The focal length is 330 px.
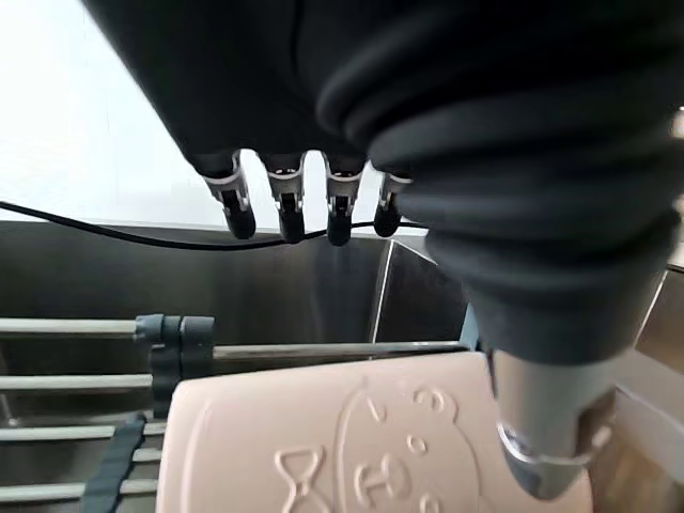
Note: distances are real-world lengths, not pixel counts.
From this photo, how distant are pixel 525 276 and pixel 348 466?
66mm

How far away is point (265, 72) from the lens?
2.77 inches

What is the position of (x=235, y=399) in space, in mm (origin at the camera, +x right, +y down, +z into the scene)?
(-33, 37, 99)

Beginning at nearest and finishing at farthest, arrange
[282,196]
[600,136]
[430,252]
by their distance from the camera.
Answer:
[600,136] → [430,252] → [282,196]

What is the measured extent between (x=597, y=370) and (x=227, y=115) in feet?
0.327

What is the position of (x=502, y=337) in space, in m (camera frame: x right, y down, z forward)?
(0.035, 0.014, 0.076)

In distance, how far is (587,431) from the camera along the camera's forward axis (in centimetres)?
7.9

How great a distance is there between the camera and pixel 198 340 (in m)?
0.158

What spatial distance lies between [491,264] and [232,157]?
0.288ft

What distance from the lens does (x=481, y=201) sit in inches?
2.51

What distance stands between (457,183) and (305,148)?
0.050m

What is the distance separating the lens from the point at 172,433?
0.294ft

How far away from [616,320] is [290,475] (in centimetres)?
8.2

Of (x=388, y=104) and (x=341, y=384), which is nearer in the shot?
(x=388, y=104)

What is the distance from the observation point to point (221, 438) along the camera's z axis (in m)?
0.090

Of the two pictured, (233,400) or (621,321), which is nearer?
(621,321)

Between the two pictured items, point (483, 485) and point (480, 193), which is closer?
point (480, 193)

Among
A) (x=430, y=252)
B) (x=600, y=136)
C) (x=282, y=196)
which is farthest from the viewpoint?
(x=282, y=196)

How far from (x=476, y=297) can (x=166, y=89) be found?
8.3 cm

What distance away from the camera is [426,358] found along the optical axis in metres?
0.118

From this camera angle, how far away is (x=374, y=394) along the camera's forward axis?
10.4cm

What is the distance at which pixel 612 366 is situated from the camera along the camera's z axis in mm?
70

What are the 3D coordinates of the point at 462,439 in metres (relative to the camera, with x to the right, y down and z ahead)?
(0.033, 0.048, 0.097)
